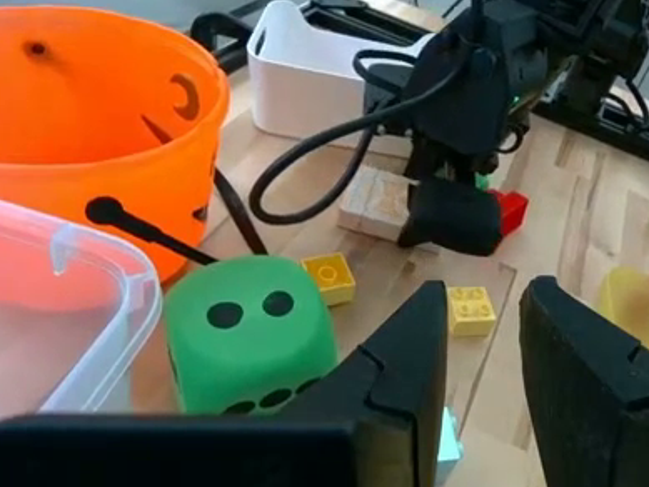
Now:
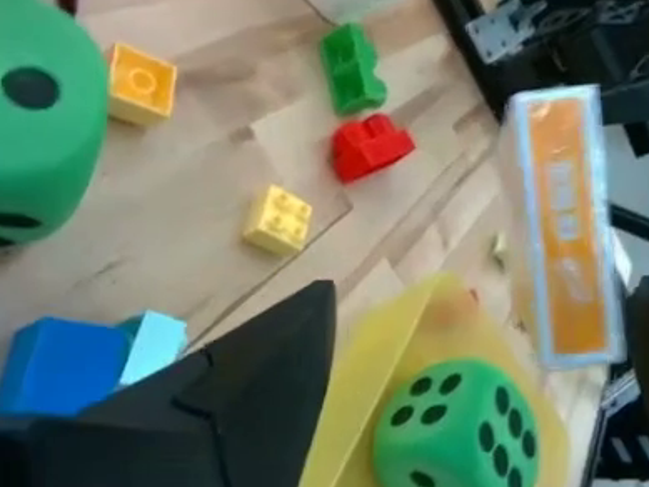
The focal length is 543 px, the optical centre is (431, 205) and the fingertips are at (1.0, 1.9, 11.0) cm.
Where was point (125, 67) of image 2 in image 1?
[314, 271]
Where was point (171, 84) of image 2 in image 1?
[344, 264]
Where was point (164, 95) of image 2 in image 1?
[344, 274]
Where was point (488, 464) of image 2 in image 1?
out of view
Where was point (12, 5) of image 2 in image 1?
[246, 267]
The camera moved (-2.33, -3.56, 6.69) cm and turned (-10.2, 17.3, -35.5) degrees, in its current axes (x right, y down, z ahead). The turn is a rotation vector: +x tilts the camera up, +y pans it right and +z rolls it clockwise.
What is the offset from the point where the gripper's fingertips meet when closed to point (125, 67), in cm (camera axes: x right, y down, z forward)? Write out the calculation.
In image 1: (314, 271)
Lens distortion: small
With the camera's turn undone = (314, 271) rotated by (10.2, -17.3, 35.5) degrees = (145, 37)
Disparity in y = 37 − 67 = -30 px
Pixels from centre = 37 − 205 = -168 px
Depth = (focal length × move down − pixels from centre × move ahead) / disparity = (543 × (-3.56) − (-168) × 6.69) / (-30) = (-1933.08 − (-1123.92)) / (-30) = -809.16 / (-30) = 27.0 cm
Right of the camera ≈ -15.4 cm
Down from the camera ≈ -7.0 cm
From the fingertips = (right, down, depth) − fingertips = (-15.4, -7.0, 27.0) − (1.0, 1.9, 11.0) = (-16.4, -8.9, 16.0) cm
Would the fingertips close on that exact spot? no
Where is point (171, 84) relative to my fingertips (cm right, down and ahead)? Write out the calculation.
In image 1: (344, 264)
Lens distortion: small
With the camera's turn undone = (344, 264) rotated by (10.2, -17.3, 35.5) degrees = (181, 52)
Disparity in y = 52 − 84 = -32 px
Pixels from centre = 52 − 205 = -153 px
Depth = (focal length × move down − pixels from centre × move ahead) / disparity = (543 × (-3.56) − (-153) × 6.69) / (-32) = (-1933.08 − (-1023.57)) / (-32) = -909.51 / (-32) = 28.4 cm
Right of the camera ≈ -13.8 cm
Down from the camera ≈ -6.4 cm
From the fingertips = (right, down, depth) − fingertips = (-13.8, -6.4, 28.4) − (1.0, 1.9, 11.0) = (-14.8, -8.3, 17.4) cm
Would the fingertips close on that exact spot? no
